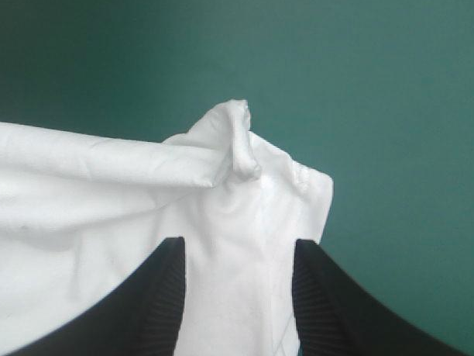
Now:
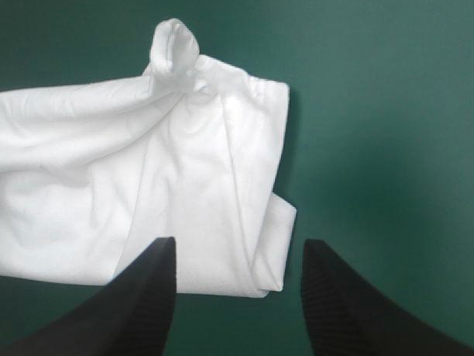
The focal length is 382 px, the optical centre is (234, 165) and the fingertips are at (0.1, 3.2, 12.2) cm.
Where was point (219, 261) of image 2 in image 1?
[241, 353]
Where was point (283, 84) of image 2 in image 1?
[328, 177]
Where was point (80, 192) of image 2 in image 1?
[58, 257]
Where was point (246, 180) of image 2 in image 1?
[279, 269]
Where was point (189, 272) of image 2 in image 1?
out of view
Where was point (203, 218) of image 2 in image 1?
[229, 306]
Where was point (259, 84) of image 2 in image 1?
[302, 171]
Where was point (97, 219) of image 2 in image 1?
[80, 291]
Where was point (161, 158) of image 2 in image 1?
[183, 234]
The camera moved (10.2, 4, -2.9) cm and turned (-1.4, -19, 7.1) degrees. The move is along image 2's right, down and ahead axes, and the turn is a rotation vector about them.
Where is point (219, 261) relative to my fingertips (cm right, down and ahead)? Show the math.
Match in image 1: (241, 353)
Lens distortion: small
With the camera's turn undone = (241, 353) rotated by (1.4, 19, -7.1) degrees = (397, 344)
Disparity in x = 397 - 219 = 178 px
Pixels from centre = 397 - 234 = 163 px
Depth = (focal length × move right - pixels from centre × move ahead) / disparity = (382 × 10.2 - 163 × (-2.9)) / 178 = (3896.4 - (-472.7)) / 178 = 4369.1 / 178 = 24.5 cm
Right of the camera = (x - centre x) × depth / focal length = (219 - 234) × 24.5 / 382 = -1.0 cm
Down from the camera = (y - centre y) × depth / focal length = (261 - 165) × 24.5 / 382 = 6.2 cm
Offset = (right, down, depth) - fingertips = (-1.0, 6.2, 24.5) - (0.1, 3.2, 12.2) = (-1.1, 3.0, 12.3) cm
Would closing now pinch that exact spot? no
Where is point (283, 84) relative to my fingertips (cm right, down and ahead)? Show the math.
Match in image 1: (328, 177)
Lens distortion: small
With the camera's turn undone = (328, 177) rotated by (1.4, 19, -7.1) degrees = (480, 146)
Disparity in x = 480 - 283 = 197 px
Pixels from centre = 480 - 234 = 246 px
Depth = (focal length × move right - pixels from centre × move ahead) / disparity = (382 × 10.2 - 246 × (-2.9)) / 197 = (3896.4 - (-713.4)) / 197 = 4609.8 / 197 = 23.4 cm
Right of the camera = (x - centre x) × depth / focal length = (283 - 234) × 23.4 / 382 = 3.0 cm
Down from the camera = (y - centre y) × depth / focal length = (84 - 165) × 23.4 / 382 = -5.0 cm
Offset = (right, down, depth) - fingertips = (3.0, -5.0, 23.4) - (0.1, 3.2, 12.2) = (2.9, -8.2, 11.2) cm
Would closing now pinch that exact spot? no
